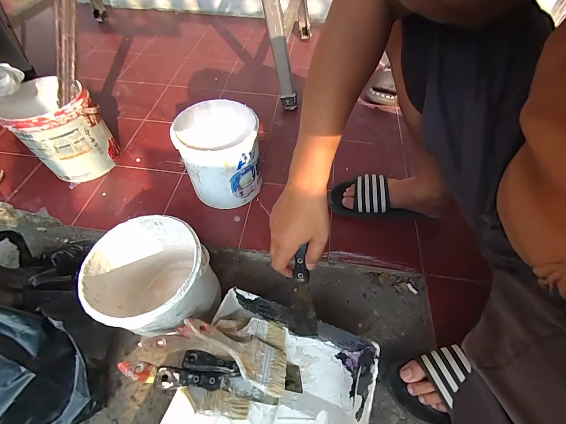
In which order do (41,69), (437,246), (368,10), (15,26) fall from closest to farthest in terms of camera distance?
1. (368,10)
2. (437,246)
3. (15,26)
4. (41,69)

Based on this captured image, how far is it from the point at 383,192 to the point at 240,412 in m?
0.519

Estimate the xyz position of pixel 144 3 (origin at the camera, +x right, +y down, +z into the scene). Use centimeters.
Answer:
(-77.1, -116.3, 152.4)

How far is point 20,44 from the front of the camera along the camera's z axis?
1012 millimetres

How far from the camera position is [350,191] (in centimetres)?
66.2

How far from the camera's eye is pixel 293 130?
83.5 centimetres

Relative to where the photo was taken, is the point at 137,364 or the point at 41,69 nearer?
the point at 137,364

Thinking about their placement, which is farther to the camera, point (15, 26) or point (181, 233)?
point (15, 26)

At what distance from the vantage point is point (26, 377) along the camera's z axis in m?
0.404

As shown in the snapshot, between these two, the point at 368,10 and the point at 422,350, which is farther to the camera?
the point at 422,350

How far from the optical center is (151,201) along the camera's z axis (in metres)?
0.681

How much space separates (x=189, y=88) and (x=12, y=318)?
2.773 ft

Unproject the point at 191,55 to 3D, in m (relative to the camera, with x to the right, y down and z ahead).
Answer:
(-0.376, -0.647, 1.129)

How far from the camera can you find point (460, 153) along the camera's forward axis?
0.393 metres

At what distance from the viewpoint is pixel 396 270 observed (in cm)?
59.6

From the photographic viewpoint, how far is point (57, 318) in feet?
1.489

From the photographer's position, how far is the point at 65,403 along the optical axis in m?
0.439

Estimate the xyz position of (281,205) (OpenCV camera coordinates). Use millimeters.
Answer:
(-2, -8, 359)

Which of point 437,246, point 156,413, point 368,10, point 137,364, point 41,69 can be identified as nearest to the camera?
point 368,10

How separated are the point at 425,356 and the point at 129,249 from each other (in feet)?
1.829

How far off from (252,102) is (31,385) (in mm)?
889

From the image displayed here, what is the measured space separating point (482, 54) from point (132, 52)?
1344 mm

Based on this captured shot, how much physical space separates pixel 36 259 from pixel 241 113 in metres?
0.556
